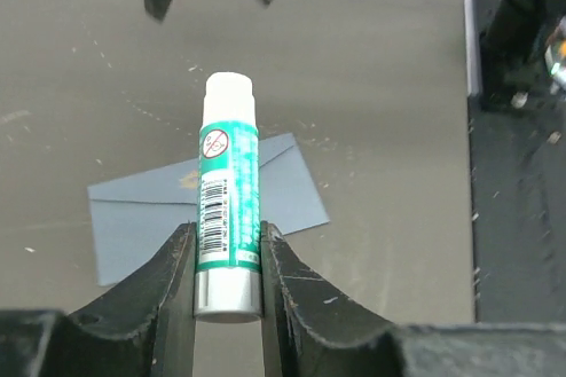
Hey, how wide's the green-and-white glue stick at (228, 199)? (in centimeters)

Close to 1.8 centimeters.

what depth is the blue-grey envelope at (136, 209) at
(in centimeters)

The camera is 44.7 centimeters from the blue-grey envelope at (136, 209).

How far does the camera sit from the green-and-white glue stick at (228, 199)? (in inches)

Around 5.1 inches.

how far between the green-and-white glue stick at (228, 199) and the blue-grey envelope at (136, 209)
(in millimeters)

332 millimeters or so.

